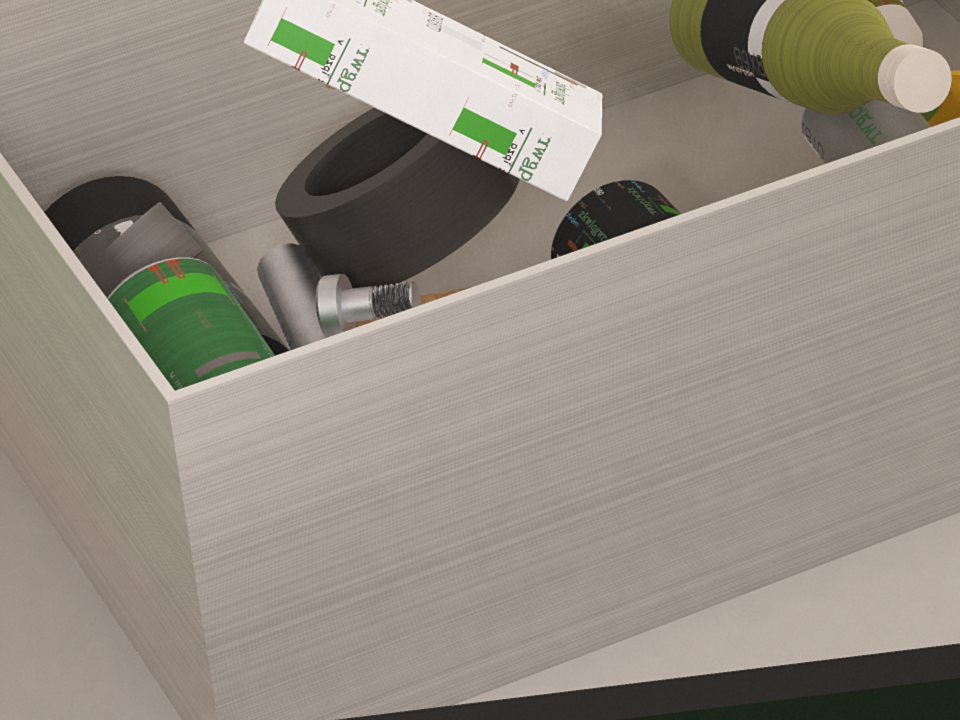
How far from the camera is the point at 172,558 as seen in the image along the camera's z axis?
1.917 meters

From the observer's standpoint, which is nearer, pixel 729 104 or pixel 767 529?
pixel 767 529

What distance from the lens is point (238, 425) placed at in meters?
1.855

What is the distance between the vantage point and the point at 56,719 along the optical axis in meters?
2.012

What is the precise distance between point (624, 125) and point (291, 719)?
51.9 cm

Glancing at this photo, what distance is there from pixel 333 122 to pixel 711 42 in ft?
0.716

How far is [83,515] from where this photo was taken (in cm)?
205.6

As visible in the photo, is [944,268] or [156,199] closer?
[944,268]

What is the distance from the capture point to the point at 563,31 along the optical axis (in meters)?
2.332

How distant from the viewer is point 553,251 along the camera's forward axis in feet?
7.215

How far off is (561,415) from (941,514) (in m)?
0.235

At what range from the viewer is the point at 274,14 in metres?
1.986

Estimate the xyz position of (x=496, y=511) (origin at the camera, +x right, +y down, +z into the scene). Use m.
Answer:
(0.007, 0.067, 1.946)

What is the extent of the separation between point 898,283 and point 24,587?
44.5 centimetres

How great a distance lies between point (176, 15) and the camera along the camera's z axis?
7.275ft

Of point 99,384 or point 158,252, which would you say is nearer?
point 99,384

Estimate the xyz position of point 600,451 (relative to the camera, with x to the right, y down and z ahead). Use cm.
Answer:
(5.4, 4.1, 195.5)
